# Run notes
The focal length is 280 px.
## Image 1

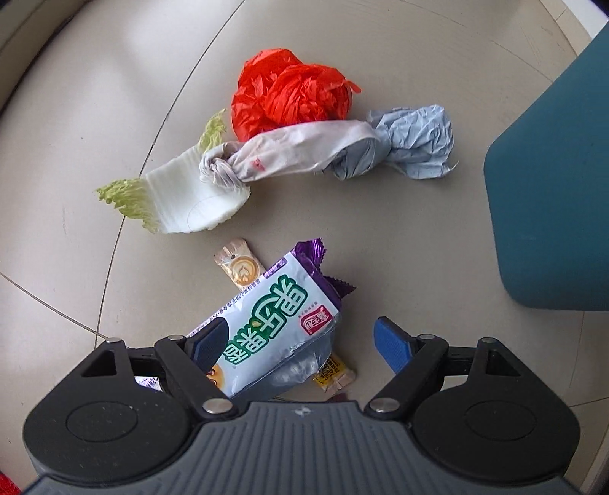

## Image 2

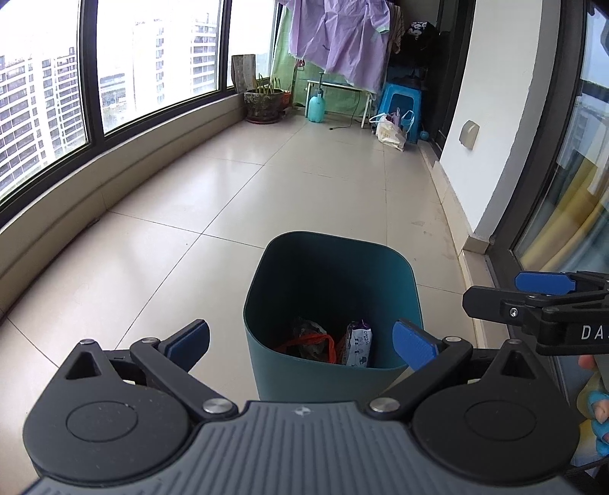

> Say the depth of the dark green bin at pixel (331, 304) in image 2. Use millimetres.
It's about 518 mm away.
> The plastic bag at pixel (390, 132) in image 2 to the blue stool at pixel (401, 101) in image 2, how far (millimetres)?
It comes to 334 mm.
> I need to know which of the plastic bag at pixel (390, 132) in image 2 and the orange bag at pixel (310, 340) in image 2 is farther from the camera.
The plastic bag is more distant.
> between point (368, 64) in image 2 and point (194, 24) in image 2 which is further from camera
That would be point (368, 64) in image 2.
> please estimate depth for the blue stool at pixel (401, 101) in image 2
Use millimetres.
The camera is 1735 mm from the blue stool at pixel (401, 101) in image 2.
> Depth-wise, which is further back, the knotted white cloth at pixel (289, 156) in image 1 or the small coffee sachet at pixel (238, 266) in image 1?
The more distant is the small coffee sachet.
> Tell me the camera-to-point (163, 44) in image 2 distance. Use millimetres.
I'd say 946 mm.
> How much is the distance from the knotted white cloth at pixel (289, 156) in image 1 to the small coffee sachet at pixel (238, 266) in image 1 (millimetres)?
Looks like 107 mm.
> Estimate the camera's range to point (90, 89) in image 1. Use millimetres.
Around 255 mm.
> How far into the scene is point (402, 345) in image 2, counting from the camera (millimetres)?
The depth is 118 mm.
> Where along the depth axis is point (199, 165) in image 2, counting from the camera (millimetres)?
1213 mm or so.
